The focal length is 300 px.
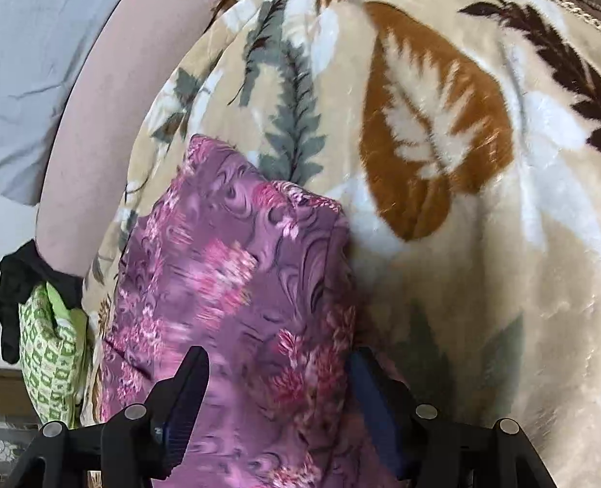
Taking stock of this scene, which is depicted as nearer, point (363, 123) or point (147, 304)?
point (363, 123)

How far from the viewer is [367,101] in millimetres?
166

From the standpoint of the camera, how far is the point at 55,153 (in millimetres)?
414

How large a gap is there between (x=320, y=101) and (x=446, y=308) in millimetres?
155

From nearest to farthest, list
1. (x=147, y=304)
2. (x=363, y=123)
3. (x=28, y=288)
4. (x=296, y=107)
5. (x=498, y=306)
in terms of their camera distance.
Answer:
(x=498, y=306)
(x=363, y=123)
(x=296, y=107)
(x=147, y=304)
(x=28, y=288)

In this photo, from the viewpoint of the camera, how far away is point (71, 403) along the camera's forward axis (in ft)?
1.692

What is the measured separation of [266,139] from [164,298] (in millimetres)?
186

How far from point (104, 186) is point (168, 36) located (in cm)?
27.1

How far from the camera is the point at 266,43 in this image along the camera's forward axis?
0.236 m

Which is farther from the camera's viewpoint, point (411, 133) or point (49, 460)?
point (411, 133)

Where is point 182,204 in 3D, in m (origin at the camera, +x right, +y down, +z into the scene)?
(-0.112, -0.040, 0.271)

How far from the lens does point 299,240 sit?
152 millimetres

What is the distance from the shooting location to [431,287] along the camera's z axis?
0.394 feet

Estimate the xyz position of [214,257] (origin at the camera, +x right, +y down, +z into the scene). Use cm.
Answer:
(-6.4, 1.0, 21.5)

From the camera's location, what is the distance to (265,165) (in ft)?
0.693

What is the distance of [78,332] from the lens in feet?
1.607

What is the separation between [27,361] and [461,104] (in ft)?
2.836

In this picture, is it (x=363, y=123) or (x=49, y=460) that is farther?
(x=363, y=123)

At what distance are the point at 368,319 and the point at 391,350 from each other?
0.064 feet

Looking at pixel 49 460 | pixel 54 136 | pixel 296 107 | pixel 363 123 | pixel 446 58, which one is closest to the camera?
pixel 49 460

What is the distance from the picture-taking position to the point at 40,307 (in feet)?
1.616

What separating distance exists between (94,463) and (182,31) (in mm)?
474

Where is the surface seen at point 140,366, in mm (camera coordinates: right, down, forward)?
(-187, 142, 293)
